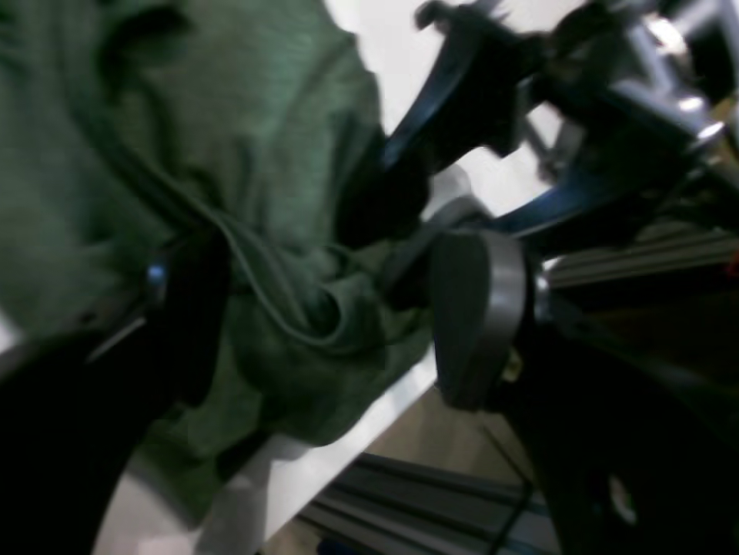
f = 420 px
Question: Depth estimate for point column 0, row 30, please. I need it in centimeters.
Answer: 12.5 centimeters or so.

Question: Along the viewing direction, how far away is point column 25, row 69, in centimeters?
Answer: Roughly 12.4 centimeters.

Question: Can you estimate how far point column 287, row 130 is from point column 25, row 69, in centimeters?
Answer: Best guess: 8.3 centimeters.

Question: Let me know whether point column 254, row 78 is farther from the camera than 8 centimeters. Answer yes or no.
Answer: yes

